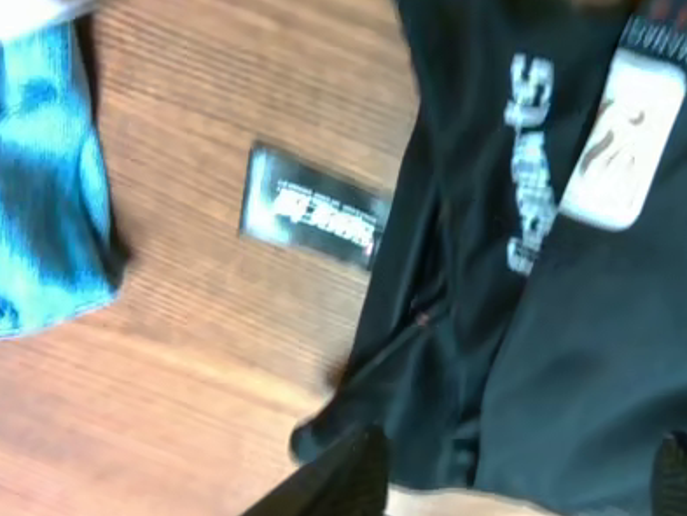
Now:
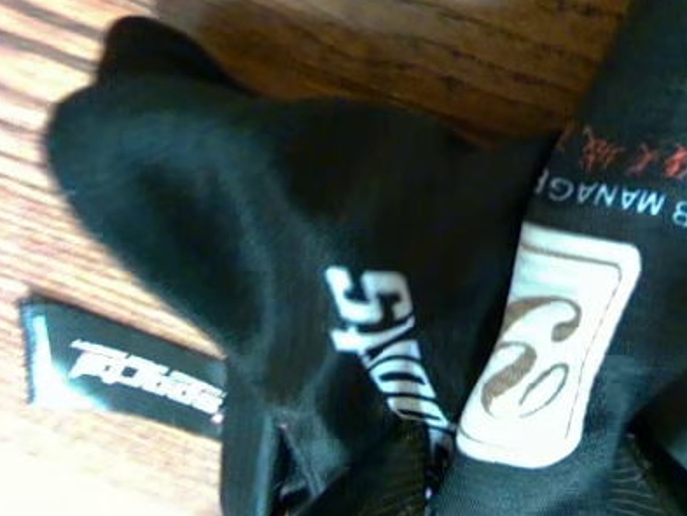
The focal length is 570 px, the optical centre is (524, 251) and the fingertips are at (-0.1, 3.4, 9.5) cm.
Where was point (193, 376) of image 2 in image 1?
[358, 209]
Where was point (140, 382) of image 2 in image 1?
[316, 220]
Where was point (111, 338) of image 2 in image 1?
[304, 179]
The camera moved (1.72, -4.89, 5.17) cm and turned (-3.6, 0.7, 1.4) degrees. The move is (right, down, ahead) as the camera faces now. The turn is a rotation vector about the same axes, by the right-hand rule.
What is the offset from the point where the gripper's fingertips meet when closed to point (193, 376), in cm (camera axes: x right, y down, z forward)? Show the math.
Same point in image 1: (358, 209)
Lens distortion: small
With the camera's turn undone = (358, 209) rotated by (3.6, -0.7, -1.4) degrees = (348, 177)
Shift in y = 177 - 376 = -199 px
Pixels from centre = 177 - 251 = -74 px
Depth = (focal length × move down - pixels from centre × move ahead) / shift = (570 × (-4.89) - (-74) × 5.17) / (-199) = (-2787.3 - (-382.58)) / (-199) = -2404.72 / (-199) = 12.1 cm
Right of the camera = (x - centre x) × depth / focal length = (193 - 524) × 12.1 / 570 = -7.0 cm
Down from the camera = (y - centre y) × depth / focal length = (376 - 251) × 12.1 / 570 = 2.7 cm
Offset = (right, down, depth) - fingertips = (-7.0, 2.7, 12.1) - (-0.1, 3.4, 9.5) = (-6.9, -0.7, 2.6) cm
Would closing now pinch that exact spot? no
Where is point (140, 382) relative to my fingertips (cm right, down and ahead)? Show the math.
Same point in image 1: (316, 220)
Lens distortion: small
With the camera's turn undone = (316, 220) rotated by (3.6, -0.7, -1.4) degrees = (306, 189)
Shift in y = 189 - 382 = -193 px
Pixels from centre = 189 - 251 = -62 px
Depth = (focal length × move down - pixels from centre × move ahead) / shift = (570 × (-4.89) - (-62) × 5.17) / (-193) = (-2787.3 - (-320.54)) / (-193) = -2466.76 / (-193) = 12.8 cm
Right of the camera = (x - centre x) × depth / focal length = (140 - 524) × 12.8 / 570 = -8.6 cm
Down from the camera = (y - centre y) × depth / focal length = (382 - 251) × 12.8 / 570 = 2.9 cm
Offset = (right, down, depth) - fingertips = (-8.6, 2.9, 12.8) - (-0.1, 3.4, 9.5) = (-8.5, -0.5, 3.3) cm
Would closing now pinch that exact spot? no
